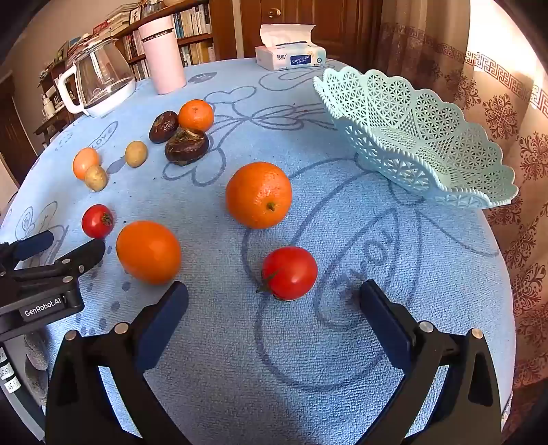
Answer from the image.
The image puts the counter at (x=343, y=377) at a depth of 76 millimeters.
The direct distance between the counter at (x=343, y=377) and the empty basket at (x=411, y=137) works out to 246 millimeters.
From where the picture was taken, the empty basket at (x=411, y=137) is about 192 millimeters away.
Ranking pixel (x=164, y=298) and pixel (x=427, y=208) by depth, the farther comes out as pixel (x=427, y=208).
